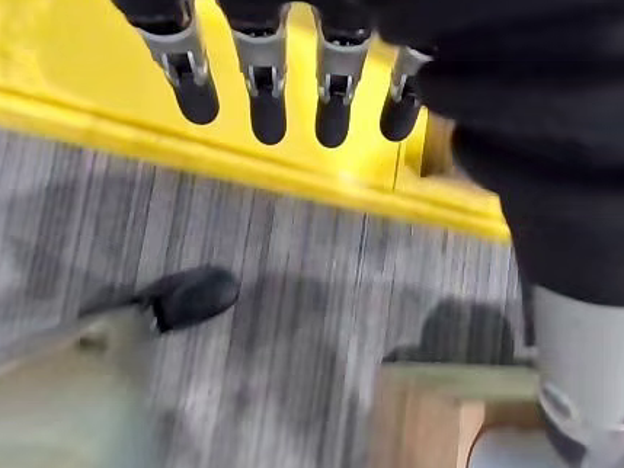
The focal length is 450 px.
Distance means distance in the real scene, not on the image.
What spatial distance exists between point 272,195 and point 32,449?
1.445 feet

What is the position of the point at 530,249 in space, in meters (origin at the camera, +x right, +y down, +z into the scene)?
(0.035, 0.002, 0.073)

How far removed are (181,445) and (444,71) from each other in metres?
0.589

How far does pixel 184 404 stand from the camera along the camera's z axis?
555 mm

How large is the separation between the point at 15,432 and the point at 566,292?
210 millimetres

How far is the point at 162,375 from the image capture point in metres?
0.550

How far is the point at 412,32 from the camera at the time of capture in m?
0.061

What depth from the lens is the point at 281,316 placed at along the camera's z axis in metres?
0.588

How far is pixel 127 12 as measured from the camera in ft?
0.353

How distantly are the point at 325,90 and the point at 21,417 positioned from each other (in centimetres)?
18.8

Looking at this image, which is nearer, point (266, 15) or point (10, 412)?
point (266, 15)

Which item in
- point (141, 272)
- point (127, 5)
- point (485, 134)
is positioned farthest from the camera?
point (141, 272)

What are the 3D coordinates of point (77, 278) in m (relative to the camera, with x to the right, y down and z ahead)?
(-0.270, 0.051, 0.536)

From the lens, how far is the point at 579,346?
7.4 centimetres

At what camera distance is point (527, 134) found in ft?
0.198

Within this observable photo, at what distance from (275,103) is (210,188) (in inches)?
16.39

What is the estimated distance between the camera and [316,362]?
1.904 feet

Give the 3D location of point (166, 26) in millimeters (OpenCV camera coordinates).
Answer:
(-38, -55, 123)

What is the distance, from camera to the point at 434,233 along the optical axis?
2.076ft

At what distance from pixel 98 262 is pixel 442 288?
438 millimetres

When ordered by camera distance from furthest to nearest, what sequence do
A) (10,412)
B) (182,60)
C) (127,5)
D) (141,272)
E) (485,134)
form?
(141,272) → (10,412) → (182,60) → (127,5) → (485,134)

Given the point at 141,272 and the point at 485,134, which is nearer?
the point at 485,134
